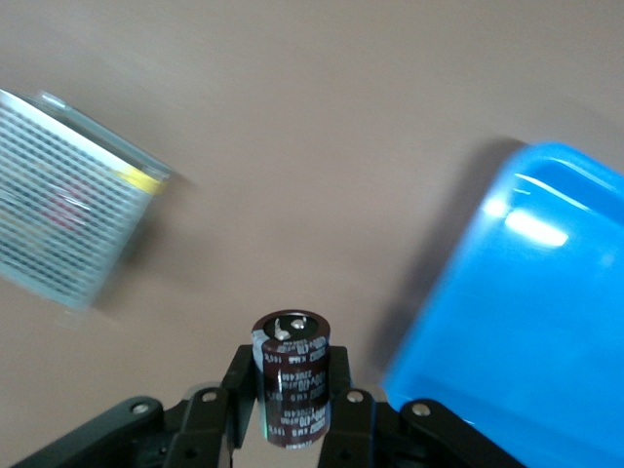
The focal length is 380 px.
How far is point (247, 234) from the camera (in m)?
0.295
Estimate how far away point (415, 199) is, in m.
0.299
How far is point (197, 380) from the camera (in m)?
0.318
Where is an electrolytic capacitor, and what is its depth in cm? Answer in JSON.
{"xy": [291, 385], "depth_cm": 14.0}
